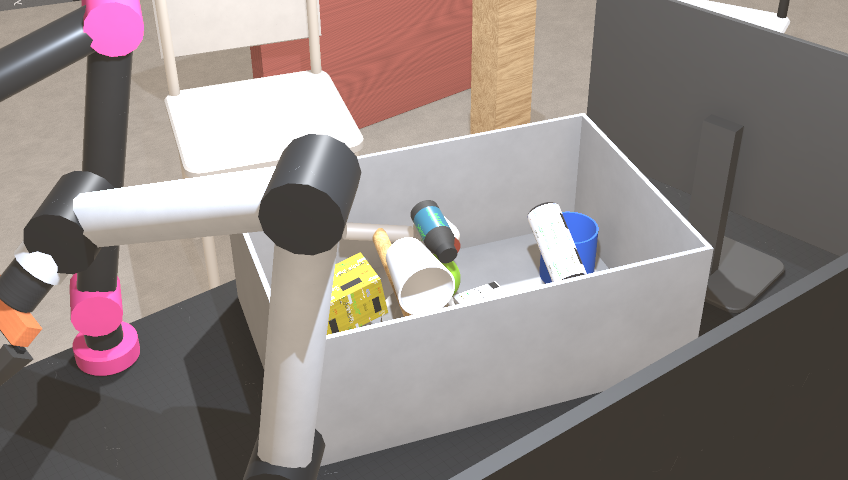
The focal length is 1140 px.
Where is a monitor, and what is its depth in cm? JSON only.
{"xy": [727, 128], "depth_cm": 170.5}
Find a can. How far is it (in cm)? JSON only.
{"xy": [555, 242], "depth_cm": 173.1}
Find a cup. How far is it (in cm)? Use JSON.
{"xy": [423, 283], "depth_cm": 166.0}
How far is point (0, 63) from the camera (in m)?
1.352
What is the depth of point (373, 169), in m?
1.779
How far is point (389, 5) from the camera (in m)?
3.550
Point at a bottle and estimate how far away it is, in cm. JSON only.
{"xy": [434, 230], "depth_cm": 168.5}
